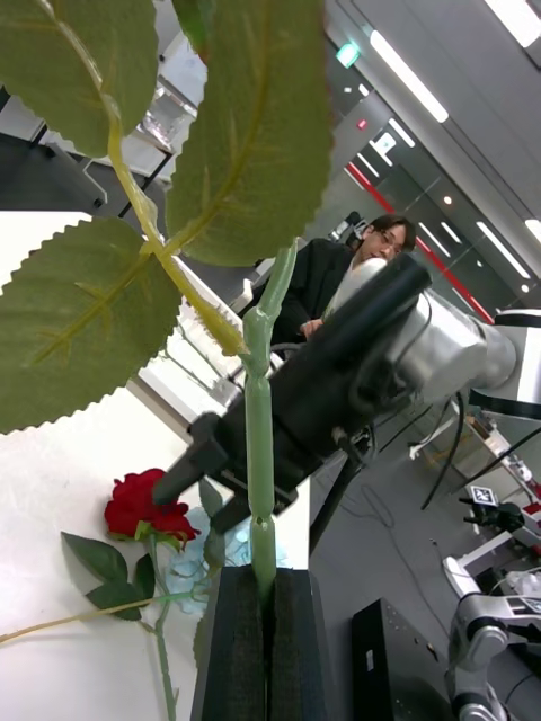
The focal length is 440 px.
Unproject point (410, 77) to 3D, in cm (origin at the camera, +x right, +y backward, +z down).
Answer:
(138.8, -425.6, -276.6)

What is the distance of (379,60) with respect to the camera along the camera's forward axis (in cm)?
441.7

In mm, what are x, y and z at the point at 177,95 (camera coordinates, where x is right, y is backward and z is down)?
(-704, -3407, -2070)

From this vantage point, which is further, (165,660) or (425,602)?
(425,602)

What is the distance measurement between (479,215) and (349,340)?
4766 millimetres

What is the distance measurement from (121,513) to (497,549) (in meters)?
4.514

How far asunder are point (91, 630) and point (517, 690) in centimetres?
334.4

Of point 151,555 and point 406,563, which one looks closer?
point 151,555

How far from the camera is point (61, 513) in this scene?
1.374ft

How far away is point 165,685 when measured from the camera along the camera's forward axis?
374mm

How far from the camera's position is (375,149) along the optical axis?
4.553 m

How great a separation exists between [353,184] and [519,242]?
69.63 inches

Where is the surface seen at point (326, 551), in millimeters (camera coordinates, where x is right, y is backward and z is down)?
(308, -2334, 1012)

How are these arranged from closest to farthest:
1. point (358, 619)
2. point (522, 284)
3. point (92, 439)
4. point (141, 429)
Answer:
1. point (92, 439)
2. point (141, 429)
3. point (358, 619)
4. point (522, 284)

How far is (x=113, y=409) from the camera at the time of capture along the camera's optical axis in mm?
584

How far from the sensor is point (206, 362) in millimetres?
868

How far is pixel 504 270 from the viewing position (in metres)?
4.422

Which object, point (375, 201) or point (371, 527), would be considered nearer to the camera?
point (371, 527)

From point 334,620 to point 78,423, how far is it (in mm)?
1882

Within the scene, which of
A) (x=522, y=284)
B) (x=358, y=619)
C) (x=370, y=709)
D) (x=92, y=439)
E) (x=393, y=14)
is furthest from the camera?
(x=522, y=284)

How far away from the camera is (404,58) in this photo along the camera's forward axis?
13.719ft

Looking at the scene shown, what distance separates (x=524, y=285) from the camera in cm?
439.1

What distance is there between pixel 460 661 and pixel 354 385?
69.33 inches
